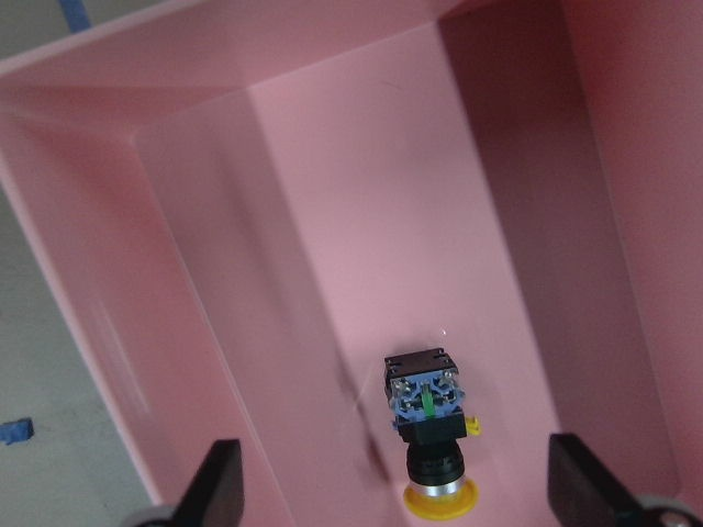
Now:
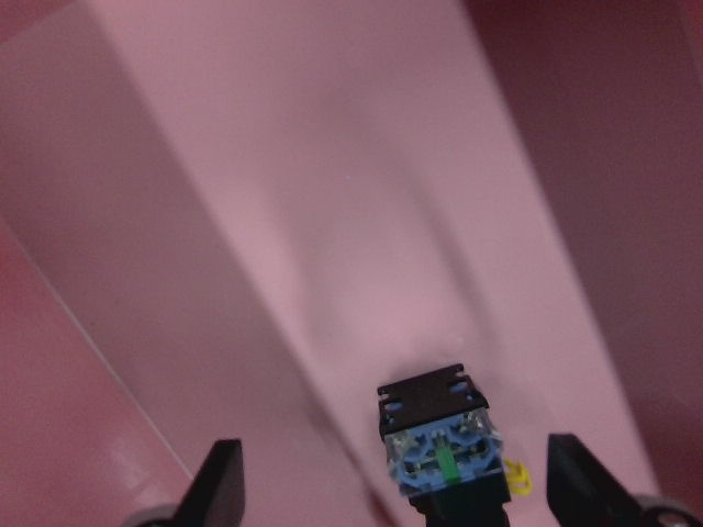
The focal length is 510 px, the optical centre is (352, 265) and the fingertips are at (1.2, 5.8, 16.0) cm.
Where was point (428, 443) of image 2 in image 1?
[418, 388]
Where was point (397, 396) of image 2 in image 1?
[398, 362]
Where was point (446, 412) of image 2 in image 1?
[432, 368]
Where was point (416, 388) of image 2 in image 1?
[412, 357]
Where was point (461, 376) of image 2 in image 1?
[443, 353]
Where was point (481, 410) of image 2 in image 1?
[454, 371]
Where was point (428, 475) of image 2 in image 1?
[415, 411]
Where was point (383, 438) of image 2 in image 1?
[388, 383]
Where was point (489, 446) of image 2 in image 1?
[456, 395]
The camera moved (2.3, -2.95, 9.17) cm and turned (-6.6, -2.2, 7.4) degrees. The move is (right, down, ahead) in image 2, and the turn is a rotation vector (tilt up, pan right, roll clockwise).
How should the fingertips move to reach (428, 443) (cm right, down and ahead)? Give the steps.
Match in image 1: (418, 388)
Lens distortion: small
Without the rotation = (418, 388) rotated by (6.6, 2.2, -7.4) degrees = (448, 317)
Disparity in y = 317 - 443 = -126 px
Pixels from centre = 317 - 265 = 52 px
Depth = (focal length * move down - pixels from centre * move ahead) / disparity = (510 * (-2.95) - 52 * 9.17) / (-126) = (-1504.5 - 476.84) / (-126) = -1981.34 / (-126) = 15.7 cm
Right of the camera = (x - centre x) * depth / focal length = (428 - 352) * 15.7 / 510 = 2.3 cm
Down from the camera = (y - centre y) * depth / focal length = (443 - 265) * 15.7 / 510 = 5.5 cm
Offset = (right, down, depth) - fingertips = (2.3, 5.5, 15.7) - (1.2, 5.8, 16.0) = (1.1, -0.3, -0.3) cm
If I closed now, would that point be between the fingertips? yes
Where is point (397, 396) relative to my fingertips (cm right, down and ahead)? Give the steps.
Match in image 1: (398, 362)
Lens distortion: small
Without the rotation = (398, 362) rotated by (6.6, 2.2, -7.4) degrees = (425, 295)
Disparity in y = 295 - 396 = -101 px
Pixels from centre = 295 - 265 = 30 px
Depth = (focal length * move down - pixels from centre * move ahead) / disparity = (510 * (-2.95) - 30 * 9.17) / (-101) = (-1504.5 - 275.1) / (-101) = -1779.6 / (-101) = 17.6 cm
Right of the camera = (x - centre x) * depth / focal length = (397 - 352) * 17.6 / 510 = 1.6 cm
Down from the camera = (y - centre y) * depth / focal length = (396 - 265) * 17.6 / 510 = 4.5 cm
Offset = (right, down, depth) - fingertips = (1.6, 4.5, 17.6) - (1.2, 5.8, 16.0) = (0.4, -1.3, 1.6) cm
If I closed now, would that point be between the fingertips? no
